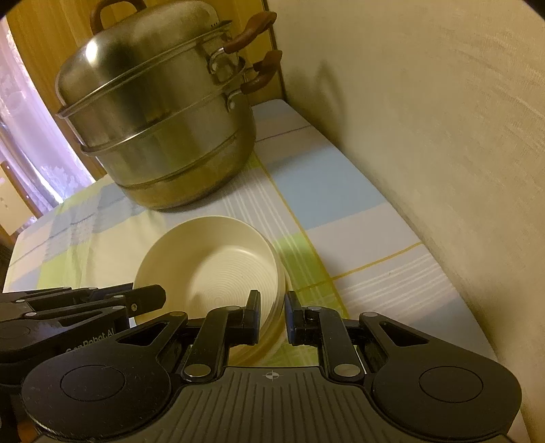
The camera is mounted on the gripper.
<question>Range to the wall at (x=425, y=136)?</question>
<answer>I'd say 20.5cm.</answer>
<question>Range to the surface at (x=122, y=220)?</question>
<answer>I'd say 40.2cm.</answer>
<question>Range to the surface at (x=380, y=177)?</question>
<answer>I'd say 32.4cm.</answer>
<question>Range to the surface at (x=466, y=265)?</question>
<answer>I'd say 20.7cm.</answer>
<question>Range to the surface at (x=465, y=171)?</question>
<answer>I'd say 17.1cm.</answer>
